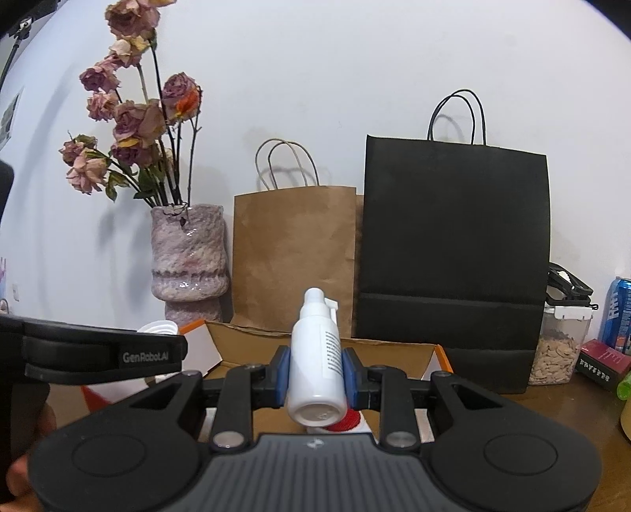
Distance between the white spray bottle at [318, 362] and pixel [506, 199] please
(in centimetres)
Approximately 32.2 cm
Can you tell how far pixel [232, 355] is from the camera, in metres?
Approximately 0.405 m
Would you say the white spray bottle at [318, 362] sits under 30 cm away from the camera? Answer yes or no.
Yes
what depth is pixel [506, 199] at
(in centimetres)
Approximately 29.5 cm
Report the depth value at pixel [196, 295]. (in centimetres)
Approximately 41.3 cm
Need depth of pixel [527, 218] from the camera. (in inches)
Approximately 11.3 in
